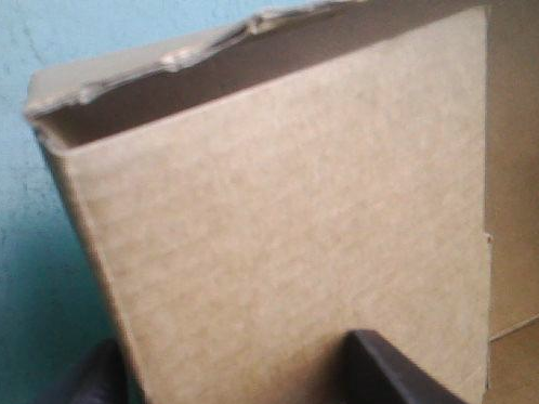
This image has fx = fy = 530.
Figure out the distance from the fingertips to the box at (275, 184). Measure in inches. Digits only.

1.8

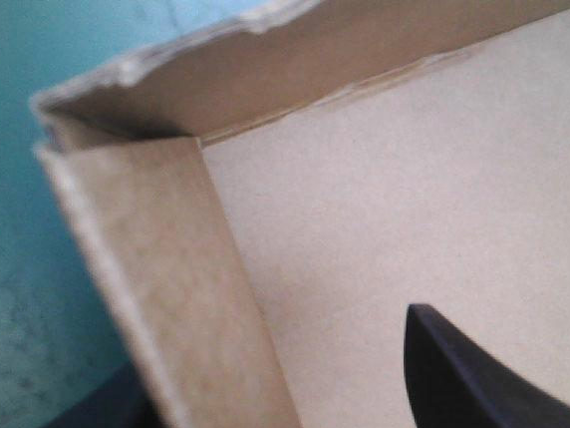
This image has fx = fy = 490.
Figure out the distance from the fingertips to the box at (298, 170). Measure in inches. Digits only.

2.5

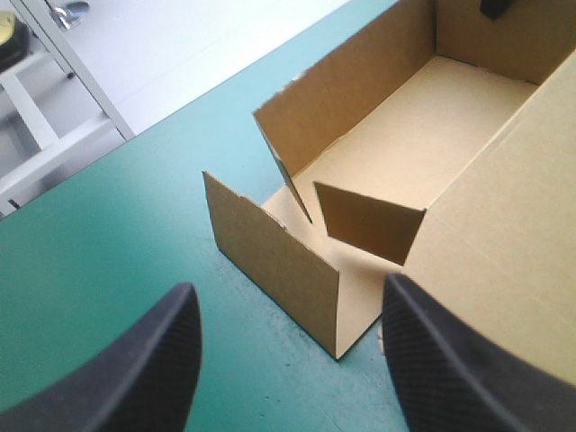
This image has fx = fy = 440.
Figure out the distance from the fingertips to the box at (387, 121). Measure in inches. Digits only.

17.4

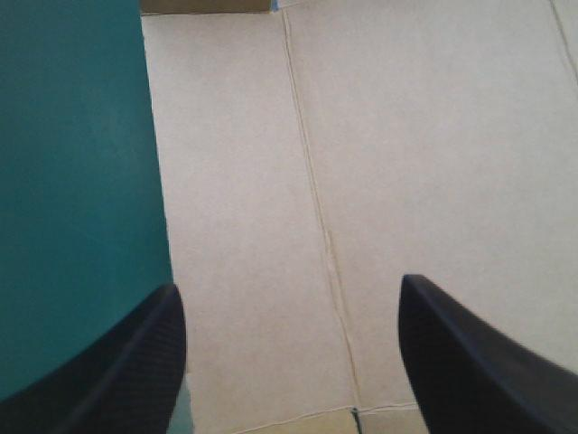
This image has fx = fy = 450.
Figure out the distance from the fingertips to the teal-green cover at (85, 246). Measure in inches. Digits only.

10.1

